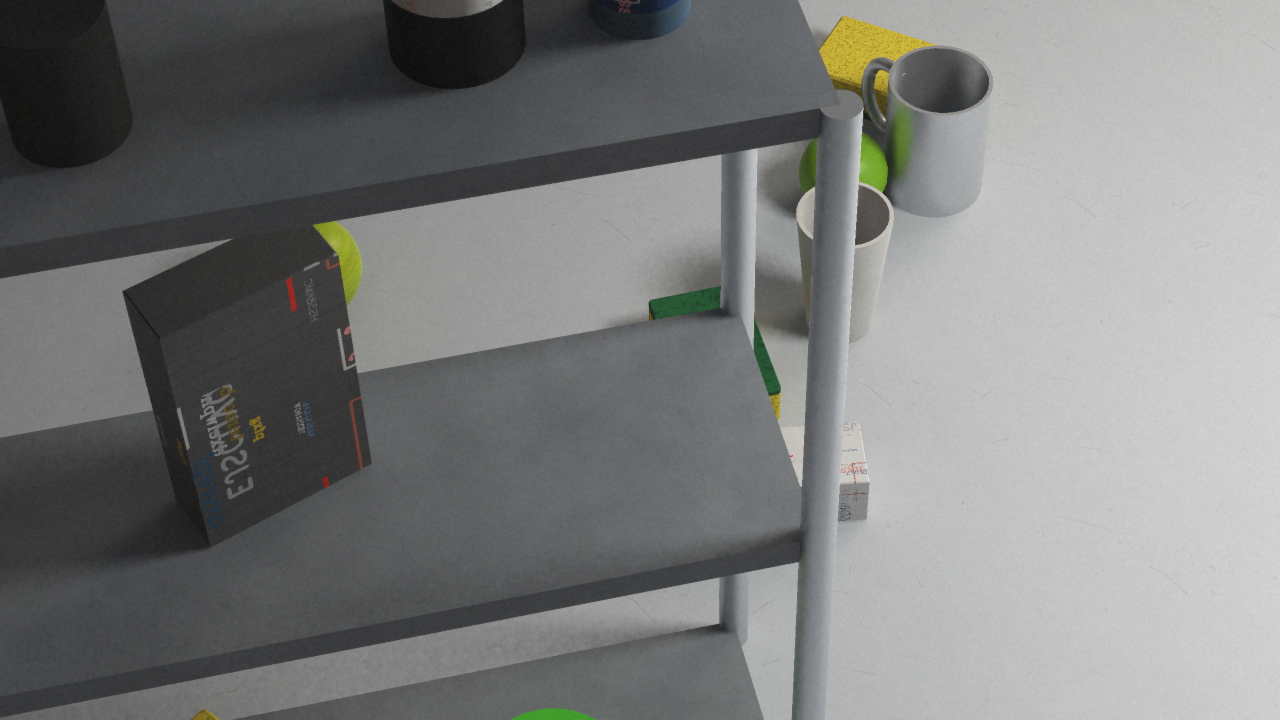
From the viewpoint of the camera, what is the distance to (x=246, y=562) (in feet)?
4.20

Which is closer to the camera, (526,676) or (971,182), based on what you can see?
(526,676)

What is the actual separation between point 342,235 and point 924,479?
453 mm

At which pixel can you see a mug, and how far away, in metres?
(927, 141), 1.829 metres

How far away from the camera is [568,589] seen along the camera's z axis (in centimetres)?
126.9

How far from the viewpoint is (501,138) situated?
3.441ft

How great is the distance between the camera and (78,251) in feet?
3.36

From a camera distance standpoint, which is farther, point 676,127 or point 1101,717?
point 1101,717

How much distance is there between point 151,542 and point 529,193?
0.68 metres

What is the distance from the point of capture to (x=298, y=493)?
1.30 meters

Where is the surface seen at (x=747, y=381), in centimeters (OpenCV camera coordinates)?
(5.9, 1.2, 135.6)

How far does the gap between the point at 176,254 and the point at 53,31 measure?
34.84 inches

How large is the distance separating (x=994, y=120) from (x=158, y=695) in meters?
0.79

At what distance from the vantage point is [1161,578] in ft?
5.44

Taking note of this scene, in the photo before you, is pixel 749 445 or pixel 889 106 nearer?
pixel 749 445

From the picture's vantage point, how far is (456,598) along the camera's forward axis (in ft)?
4.14

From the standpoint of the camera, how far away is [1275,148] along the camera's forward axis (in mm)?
1928

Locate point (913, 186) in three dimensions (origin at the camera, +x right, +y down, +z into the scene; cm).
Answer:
(20.5, -13.0, 186.7)
